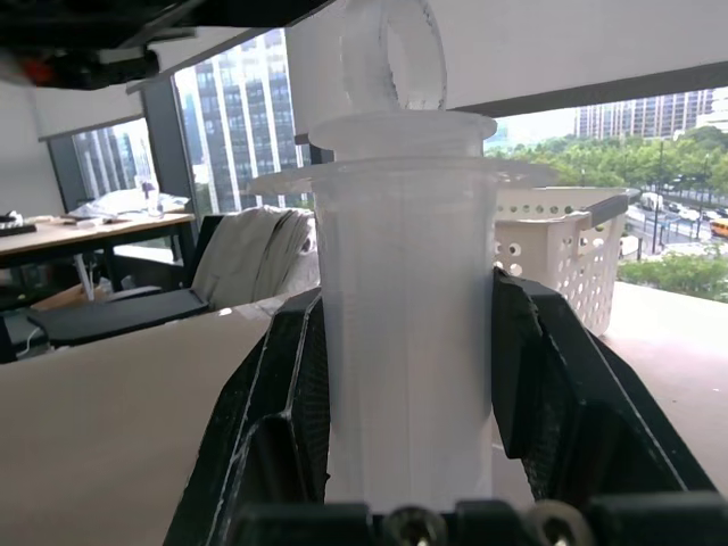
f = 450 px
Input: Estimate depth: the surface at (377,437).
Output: Close to 0.089 meters.
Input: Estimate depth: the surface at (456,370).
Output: Close to 0.085 meters.
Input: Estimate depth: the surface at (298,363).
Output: Close to 0.072 meters.
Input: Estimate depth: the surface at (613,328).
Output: Close to 0.420 meters.
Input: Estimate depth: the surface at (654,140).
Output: Close to 0.667 meters.
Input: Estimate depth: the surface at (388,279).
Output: Close to 0.081 meters.
